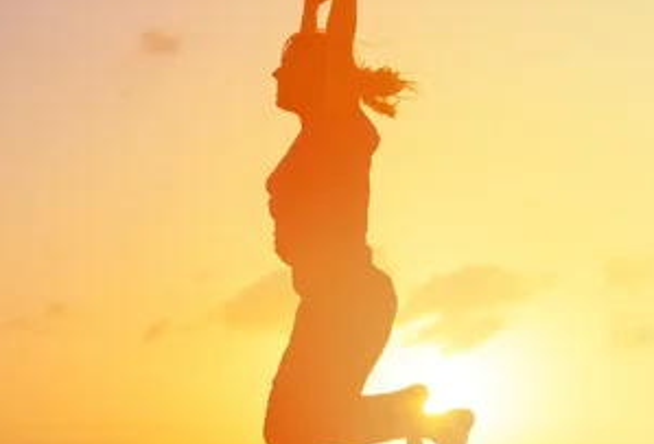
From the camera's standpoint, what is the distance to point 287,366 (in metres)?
4.58

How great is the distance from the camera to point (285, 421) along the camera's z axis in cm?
450

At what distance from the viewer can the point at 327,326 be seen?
459 cm

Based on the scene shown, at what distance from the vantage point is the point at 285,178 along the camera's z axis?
4.85 metres

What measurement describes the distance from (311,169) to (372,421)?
0.93m

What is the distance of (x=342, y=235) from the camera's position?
4.74m

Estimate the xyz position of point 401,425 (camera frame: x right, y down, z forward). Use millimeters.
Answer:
(264, 721, 4652)

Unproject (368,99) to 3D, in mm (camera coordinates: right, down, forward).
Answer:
(163, -481, 5220)

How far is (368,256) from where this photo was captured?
15.6ft

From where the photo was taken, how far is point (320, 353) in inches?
179

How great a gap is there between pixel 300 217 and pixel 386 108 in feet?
2.42

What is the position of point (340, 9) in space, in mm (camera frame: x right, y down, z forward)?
(47, -768, 4825)

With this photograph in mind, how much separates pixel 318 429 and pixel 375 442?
0.73ft

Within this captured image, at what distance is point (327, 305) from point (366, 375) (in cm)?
31

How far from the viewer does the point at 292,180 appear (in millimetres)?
4828

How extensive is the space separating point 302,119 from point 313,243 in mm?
511

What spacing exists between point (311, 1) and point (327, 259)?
98cm

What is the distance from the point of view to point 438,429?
15.6 feet
